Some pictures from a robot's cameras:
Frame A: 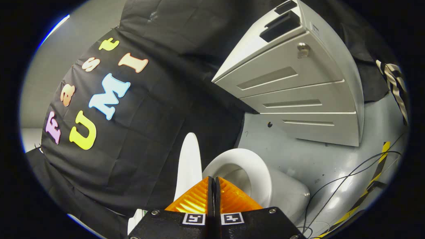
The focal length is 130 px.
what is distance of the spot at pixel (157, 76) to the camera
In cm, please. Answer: 94.9 centimeters
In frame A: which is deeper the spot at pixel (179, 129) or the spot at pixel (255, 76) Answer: the spot at pixel (179, 129)
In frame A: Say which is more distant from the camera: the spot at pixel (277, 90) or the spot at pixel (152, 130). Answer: the spot at pixel (152, 130)
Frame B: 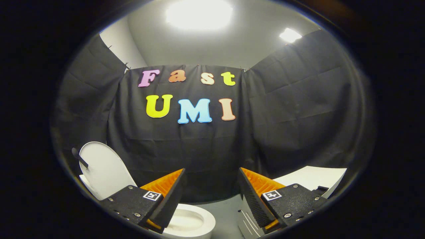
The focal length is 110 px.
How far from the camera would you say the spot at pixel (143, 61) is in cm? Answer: 170.5 centimeters
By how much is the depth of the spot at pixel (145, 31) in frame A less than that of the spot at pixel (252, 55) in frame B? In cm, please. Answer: 91.8 centimeters
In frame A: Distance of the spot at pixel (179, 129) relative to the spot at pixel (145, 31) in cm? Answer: 103.1 centimeters
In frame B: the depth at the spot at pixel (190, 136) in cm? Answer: 101.8 centimeters
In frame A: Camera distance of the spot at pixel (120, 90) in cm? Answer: 83.2 centimeters
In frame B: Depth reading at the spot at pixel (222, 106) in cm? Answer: 117.8 centimeters
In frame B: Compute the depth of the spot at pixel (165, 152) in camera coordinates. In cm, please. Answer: 91.5 centimeters
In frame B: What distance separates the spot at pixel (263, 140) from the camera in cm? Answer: 96.5 centimeters
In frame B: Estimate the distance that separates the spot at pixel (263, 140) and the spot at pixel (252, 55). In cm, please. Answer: 196.4 centimeters
